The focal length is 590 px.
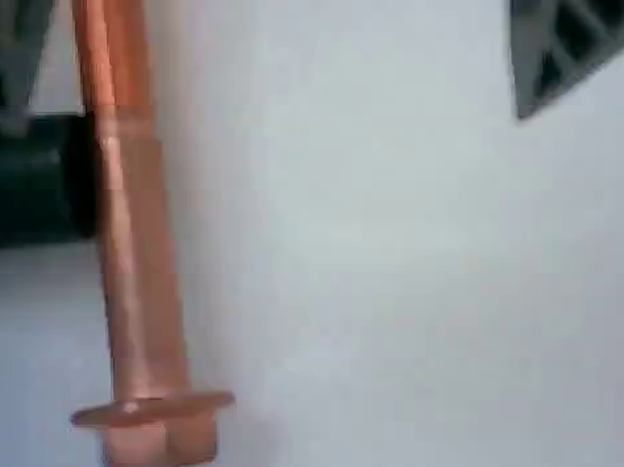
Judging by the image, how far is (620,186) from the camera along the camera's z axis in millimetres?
200

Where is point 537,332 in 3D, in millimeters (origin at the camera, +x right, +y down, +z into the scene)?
(75, 33, 197)

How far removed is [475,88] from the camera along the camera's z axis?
0.20 metres

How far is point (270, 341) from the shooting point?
19.6 cm

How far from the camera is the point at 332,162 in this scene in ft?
0.65

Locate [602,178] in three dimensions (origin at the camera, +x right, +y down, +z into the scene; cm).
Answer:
(9.7, -1.8, 20.0)

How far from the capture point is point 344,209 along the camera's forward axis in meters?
0.20

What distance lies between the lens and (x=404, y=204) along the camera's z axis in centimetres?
19.9

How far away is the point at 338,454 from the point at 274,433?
0.073ft

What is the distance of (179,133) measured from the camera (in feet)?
0.65

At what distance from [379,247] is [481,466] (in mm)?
79

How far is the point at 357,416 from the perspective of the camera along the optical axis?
196 millimetres

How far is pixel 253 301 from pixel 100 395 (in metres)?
0.06

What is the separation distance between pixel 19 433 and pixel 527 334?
16.9 cm

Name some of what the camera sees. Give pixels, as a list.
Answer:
- bolt (132, 204)
